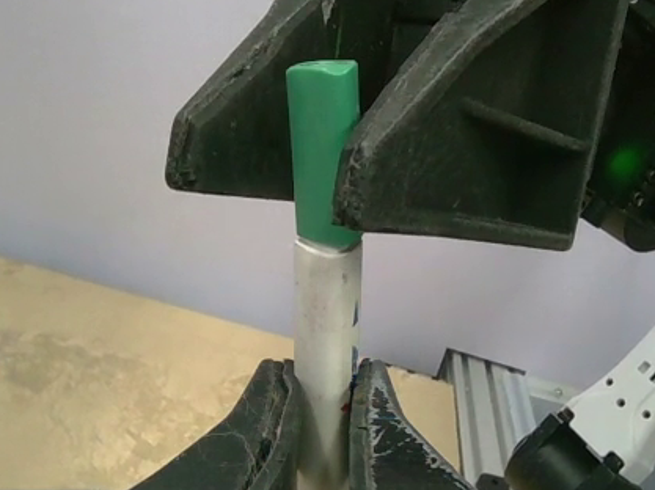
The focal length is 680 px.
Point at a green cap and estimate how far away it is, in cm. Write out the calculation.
Pixel: (321, 82)
Edges: (321, 62), (333, 247)
Size in the image = sqrt((333 - 321)^2 + (247 - 62)^2) = 185 px
Actual size ≈ 3.1 cm
Distance = focal length * actual size / size in the image = 680 * 3.1 / 185 = 11.4 cm
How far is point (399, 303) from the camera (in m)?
0.783
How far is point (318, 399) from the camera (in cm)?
12.5
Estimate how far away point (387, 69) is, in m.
0.173
